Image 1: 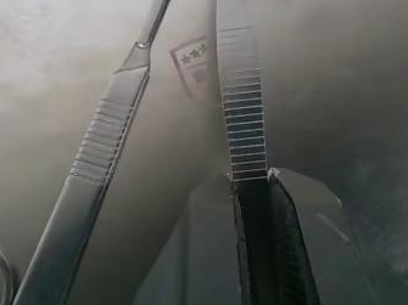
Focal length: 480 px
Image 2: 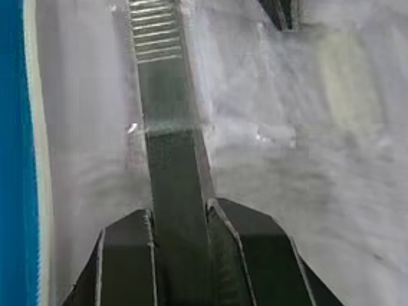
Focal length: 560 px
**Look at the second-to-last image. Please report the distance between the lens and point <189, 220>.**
7.8 cm

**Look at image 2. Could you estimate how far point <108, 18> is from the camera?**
12.4 cm

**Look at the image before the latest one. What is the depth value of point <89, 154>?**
12.8 cm

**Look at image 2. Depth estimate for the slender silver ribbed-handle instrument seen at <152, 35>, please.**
11.8 cm

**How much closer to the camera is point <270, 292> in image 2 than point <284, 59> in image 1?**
6.0 cm

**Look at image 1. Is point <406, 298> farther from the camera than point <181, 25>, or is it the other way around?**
point <181, 25>

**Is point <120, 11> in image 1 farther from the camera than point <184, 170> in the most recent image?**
yes

